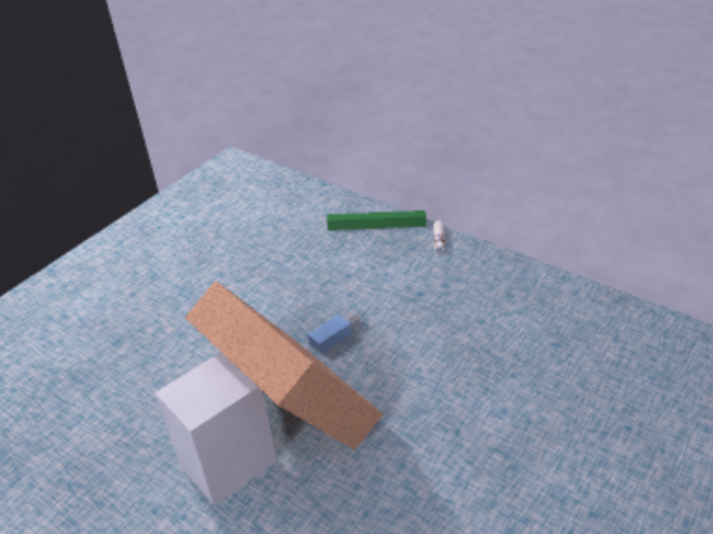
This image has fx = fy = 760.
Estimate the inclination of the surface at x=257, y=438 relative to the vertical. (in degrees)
approx. 0 degrees
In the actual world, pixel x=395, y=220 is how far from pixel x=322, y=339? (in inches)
approx. 8 inches
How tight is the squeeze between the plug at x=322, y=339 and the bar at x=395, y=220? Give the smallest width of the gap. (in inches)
approx. 5 inches
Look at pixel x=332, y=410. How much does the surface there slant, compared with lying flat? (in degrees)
approx. 90 degrees
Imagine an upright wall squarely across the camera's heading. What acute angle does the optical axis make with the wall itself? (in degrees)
approx. 50 degrees
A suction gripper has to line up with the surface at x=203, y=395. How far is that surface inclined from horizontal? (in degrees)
approx. 0 degrees
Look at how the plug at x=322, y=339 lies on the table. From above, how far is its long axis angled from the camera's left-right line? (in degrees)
approx. 42 degrees
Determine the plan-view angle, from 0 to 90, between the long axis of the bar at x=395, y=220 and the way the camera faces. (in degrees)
approx. 87 degrees
